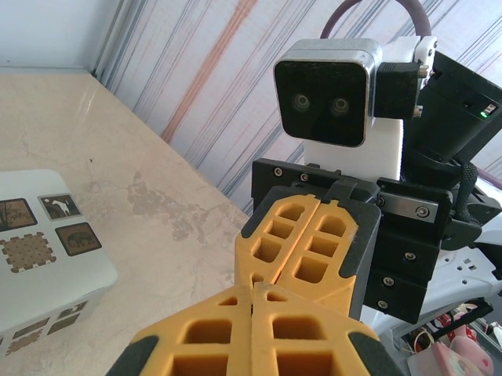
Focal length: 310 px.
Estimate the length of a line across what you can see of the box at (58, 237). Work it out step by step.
Actual size ≈ 18.6 cm
Edge pixels: (58, 174), (58, 330)
Size in the image = 330 - 174 = 156 px
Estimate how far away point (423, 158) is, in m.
0.20
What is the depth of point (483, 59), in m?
0.56
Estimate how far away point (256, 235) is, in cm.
12.8
